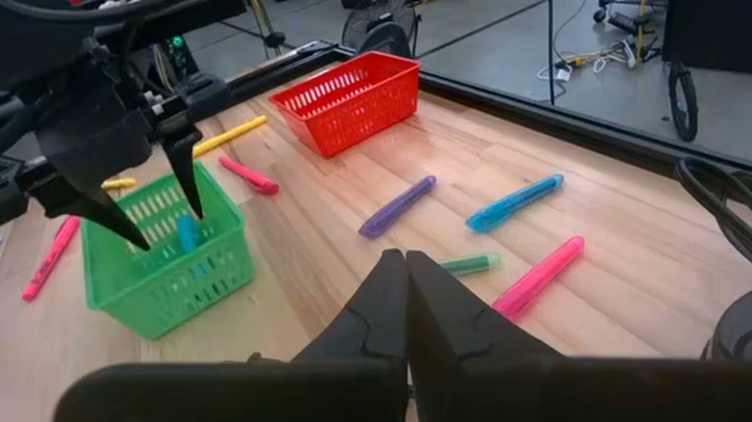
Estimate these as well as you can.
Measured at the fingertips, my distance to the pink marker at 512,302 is 17.5 cm.
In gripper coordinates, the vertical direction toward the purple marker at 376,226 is down.
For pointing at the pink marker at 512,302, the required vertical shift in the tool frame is down.
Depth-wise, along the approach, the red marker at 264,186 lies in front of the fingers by 33.5 cm.
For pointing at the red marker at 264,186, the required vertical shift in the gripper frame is down.
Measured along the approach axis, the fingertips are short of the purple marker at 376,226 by 22.9 cm.
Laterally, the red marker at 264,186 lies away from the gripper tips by 11.2 cm to the left.
